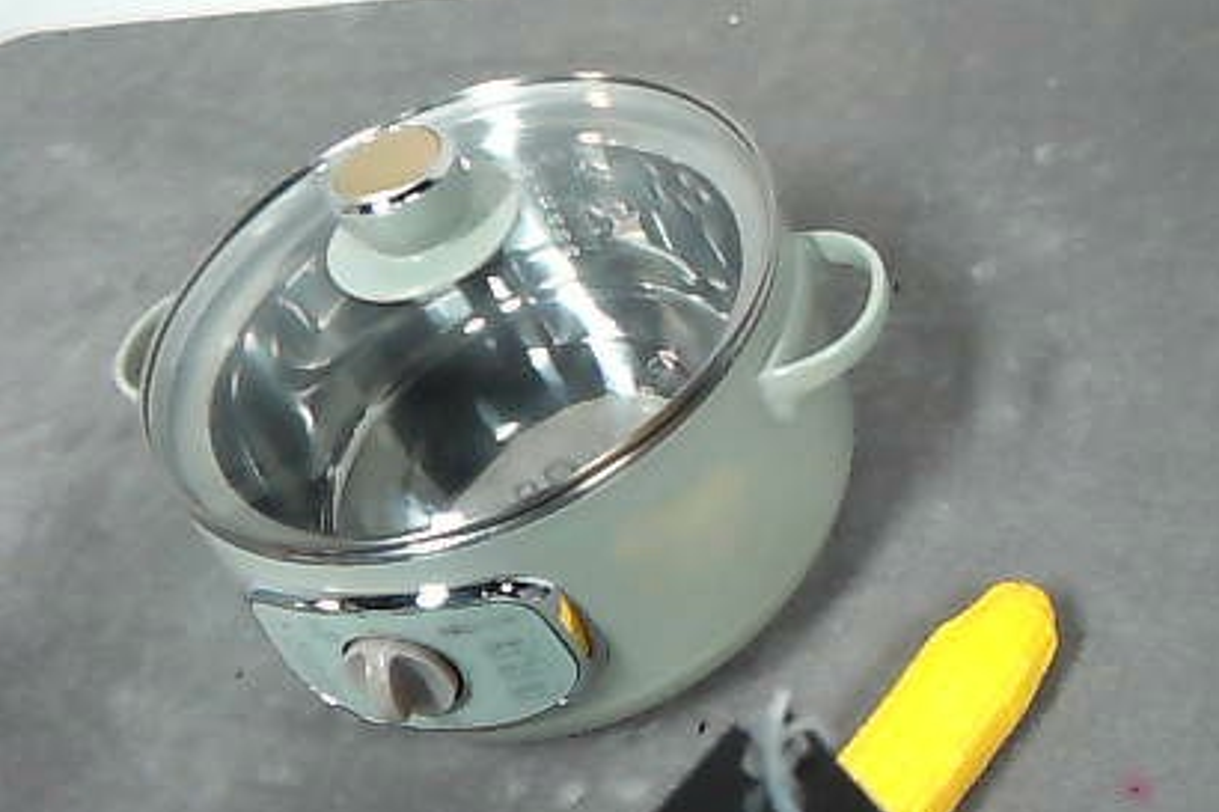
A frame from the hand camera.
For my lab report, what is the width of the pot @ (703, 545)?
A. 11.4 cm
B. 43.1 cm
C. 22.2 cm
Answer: C. 22.2 cm
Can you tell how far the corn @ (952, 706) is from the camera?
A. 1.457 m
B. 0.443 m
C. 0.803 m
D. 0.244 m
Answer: B. 0.443 m
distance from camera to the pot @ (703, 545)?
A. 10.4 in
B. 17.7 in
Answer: B. 17.7 in
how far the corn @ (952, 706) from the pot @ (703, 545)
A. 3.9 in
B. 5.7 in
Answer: A. 3.9 in
